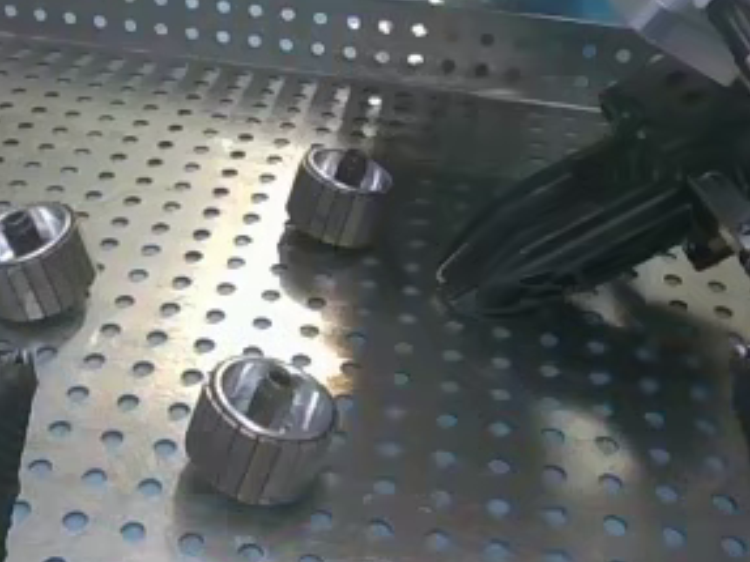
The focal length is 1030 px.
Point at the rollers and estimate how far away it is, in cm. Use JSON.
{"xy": [262, 429], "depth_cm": 25.2}
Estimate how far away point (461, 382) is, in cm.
30.2
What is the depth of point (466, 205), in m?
0.385
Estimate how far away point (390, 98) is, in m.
0.454
